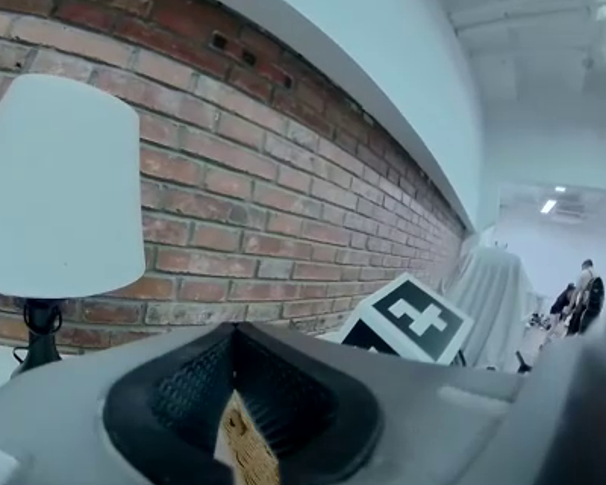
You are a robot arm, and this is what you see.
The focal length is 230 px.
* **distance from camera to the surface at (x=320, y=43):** 39.9 cm
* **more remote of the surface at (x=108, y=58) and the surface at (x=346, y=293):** the surface at (x=346, y=293)
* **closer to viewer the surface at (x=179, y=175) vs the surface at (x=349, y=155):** the surface at (x=179, y=175)
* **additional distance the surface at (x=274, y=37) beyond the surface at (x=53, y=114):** 34.5 cm
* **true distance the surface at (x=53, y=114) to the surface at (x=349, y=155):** 73.2 cm
